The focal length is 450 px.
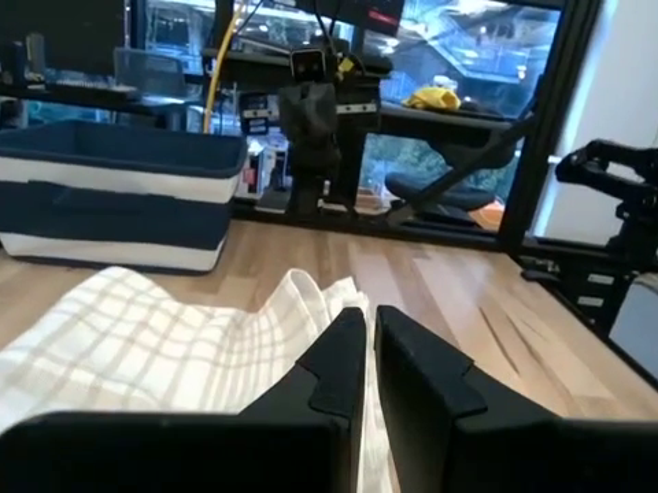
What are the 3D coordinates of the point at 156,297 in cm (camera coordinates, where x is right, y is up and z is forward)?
(-14.3, -4.3, 36.3)

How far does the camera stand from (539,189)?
0.778 m

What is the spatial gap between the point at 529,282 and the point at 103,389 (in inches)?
25.66

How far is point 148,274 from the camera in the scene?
564 mm

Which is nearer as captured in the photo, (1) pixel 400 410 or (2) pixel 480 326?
(1) pixel 400 410

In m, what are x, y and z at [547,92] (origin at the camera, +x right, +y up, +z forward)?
(0.350, 0.247, 0.721)

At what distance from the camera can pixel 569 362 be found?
50.1 cm

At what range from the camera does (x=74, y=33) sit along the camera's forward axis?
286.9 cm

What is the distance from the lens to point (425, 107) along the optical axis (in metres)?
1.352

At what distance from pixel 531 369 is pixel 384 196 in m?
0.565

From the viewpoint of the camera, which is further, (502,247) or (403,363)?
(502,247)

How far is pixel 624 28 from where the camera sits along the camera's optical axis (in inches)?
99.68

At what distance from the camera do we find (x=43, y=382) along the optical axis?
24.2 centimetres

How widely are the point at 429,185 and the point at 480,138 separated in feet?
1.509

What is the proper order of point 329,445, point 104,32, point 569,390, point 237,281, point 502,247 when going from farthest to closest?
point 104,32, point 502,247, point 237,281, point 569,390, point 329,445

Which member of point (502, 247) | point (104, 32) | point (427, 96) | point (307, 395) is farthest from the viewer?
point (104, 32)

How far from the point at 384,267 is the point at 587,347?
291 millimetres

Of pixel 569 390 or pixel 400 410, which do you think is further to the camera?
pixel 569 390

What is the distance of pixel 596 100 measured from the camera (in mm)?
2670

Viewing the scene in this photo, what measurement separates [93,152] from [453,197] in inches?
28.31

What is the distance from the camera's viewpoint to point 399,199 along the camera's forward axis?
92.8 cm

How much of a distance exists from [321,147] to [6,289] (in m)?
0.464

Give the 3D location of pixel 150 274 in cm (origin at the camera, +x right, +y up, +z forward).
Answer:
(-23.1, -3.6, 56.5)
